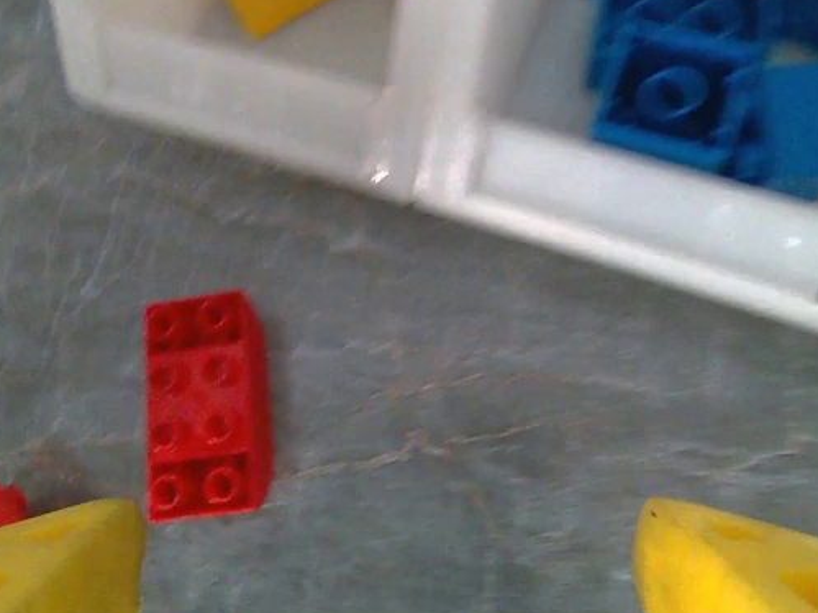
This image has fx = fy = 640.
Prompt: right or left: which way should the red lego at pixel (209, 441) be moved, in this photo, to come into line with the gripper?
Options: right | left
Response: right

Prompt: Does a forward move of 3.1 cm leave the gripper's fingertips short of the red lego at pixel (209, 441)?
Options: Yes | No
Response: Yes

